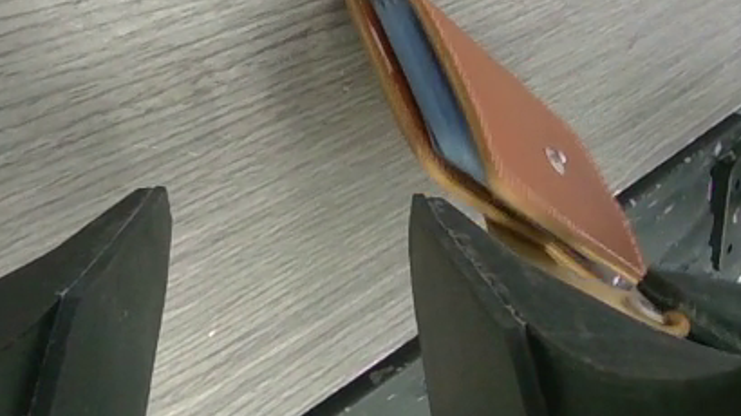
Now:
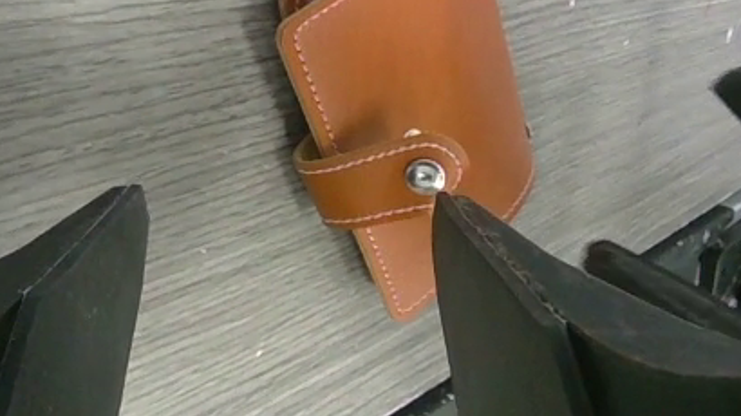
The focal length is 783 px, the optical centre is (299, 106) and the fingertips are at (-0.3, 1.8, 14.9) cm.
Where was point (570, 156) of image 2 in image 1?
[550, 92]
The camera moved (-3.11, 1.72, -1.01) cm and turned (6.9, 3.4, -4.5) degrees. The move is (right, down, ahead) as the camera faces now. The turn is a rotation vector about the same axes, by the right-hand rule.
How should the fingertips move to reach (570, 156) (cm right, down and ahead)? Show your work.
Match in image 1: (550, 92)
Lens distortion: small
Corrected for the turn = (550, 92) rotated by (-6.9, -3.4, 4.5) degrees = (498, 204)
Parallax in x = 498 - 570 = -72 px
Pixels from centre = 498 - 299 = 199 px
Depth = (focal length * move right - pixels from centre * move ahead) / parallax = (783 * (-3.11) - 199 * (-1.01)) / (-72) = (-2435.13 - (-200.99)) / (-72) = -2234.14 / (-72) = 31.0 cm
Right of the camera = (x - centre x) * depth / focal length = (570 - 299) * 31.0 / 783 = 10.7 cm
Down from the camera = (y - centre y) * depth / focal length = (156 - 106) * 31.0 / 783 = 2.0 cm
From the fingertips = (right, down, depth) - fingertips = (10.7, 2.0, 31.0) - (-0.3, 1.8, 14.9) = (11.0, 0.2, 16.1) cm
Between the fingers? no
